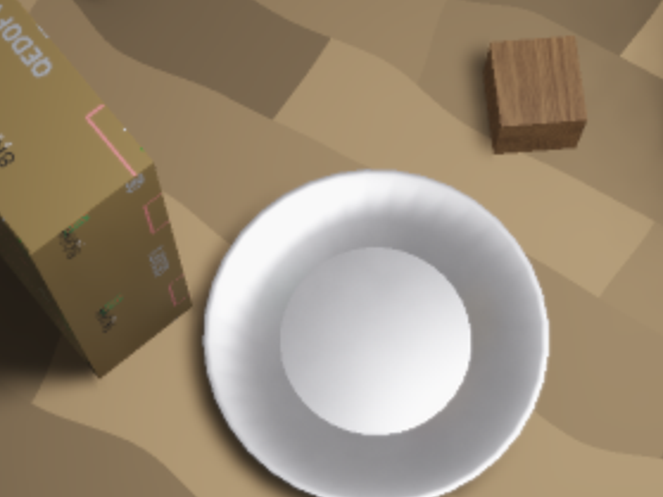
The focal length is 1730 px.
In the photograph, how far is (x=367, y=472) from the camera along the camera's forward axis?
0.80 metres

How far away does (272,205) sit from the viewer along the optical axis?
2.721ft

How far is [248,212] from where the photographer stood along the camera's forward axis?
84.7 centimetres

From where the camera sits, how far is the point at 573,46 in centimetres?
83.0

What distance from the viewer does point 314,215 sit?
0.83 metres

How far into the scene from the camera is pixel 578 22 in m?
0.88

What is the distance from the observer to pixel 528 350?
81.2cm

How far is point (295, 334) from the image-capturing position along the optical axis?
82.6 cm

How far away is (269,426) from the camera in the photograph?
804 mm
